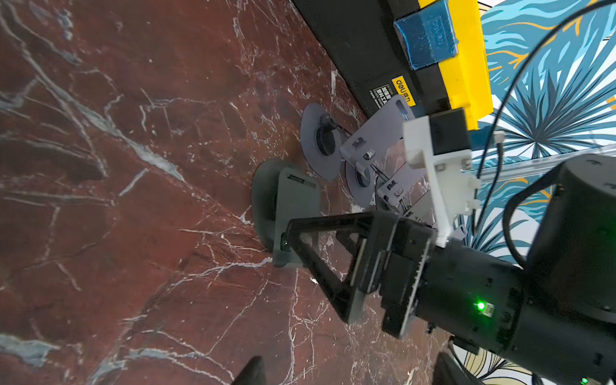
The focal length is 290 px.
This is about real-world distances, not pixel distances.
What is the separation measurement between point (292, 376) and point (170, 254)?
0.15 metres

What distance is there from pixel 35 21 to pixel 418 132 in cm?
21.7

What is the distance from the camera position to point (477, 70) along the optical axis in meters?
0.35

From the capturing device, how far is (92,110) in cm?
17.7

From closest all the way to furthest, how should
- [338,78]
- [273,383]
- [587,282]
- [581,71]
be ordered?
[587,282], [273,383], [338,78], [581,71]

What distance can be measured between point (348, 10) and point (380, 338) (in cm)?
39.9

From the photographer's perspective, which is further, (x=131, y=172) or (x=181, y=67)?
(x=181, y=67)

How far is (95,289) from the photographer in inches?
6.51

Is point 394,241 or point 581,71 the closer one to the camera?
point 394,241

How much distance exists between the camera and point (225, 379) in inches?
8.34

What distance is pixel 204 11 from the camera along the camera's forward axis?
0.24 meters

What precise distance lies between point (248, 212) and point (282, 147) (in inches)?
3.00

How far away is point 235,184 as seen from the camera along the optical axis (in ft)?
0.80

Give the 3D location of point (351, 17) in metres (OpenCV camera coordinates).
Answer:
(0.051, -0.186, 0.335)

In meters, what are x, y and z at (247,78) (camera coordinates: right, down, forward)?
(-0.051, -0.094, 0.272)

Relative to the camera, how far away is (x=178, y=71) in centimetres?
22.1

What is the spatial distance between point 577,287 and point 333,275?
13.1 centimetres

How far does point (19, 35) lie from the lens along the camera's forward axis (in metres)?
0.16

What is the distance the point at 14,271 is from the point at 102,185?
0.162ft

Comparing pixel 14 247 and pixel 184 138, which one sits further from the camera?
pixel 184 138

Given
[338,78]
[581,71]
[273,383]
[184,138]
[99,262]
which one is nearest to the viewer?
[99,262]

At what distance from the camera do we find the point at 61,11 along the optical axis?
0.17 meters

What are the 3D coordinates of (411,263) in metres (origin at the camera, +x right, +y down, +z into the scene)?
(0.062, 0.040, 0.166)
